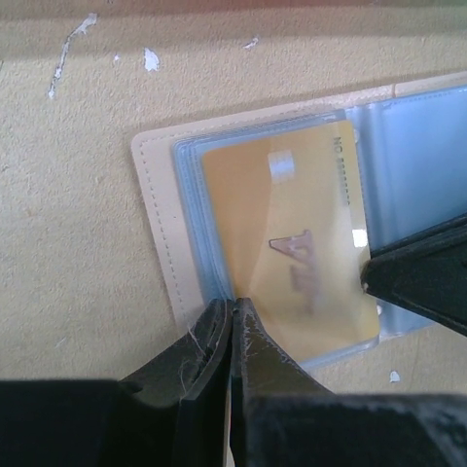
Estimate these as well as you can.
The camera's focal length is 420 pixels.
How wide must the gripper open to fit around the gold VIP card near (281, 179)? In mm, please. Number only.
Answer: 54
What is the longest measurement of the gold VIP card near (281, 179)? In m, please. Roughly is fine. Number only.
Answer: 0.09
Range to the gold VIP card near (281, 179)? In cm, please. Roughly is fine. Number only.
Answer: 15
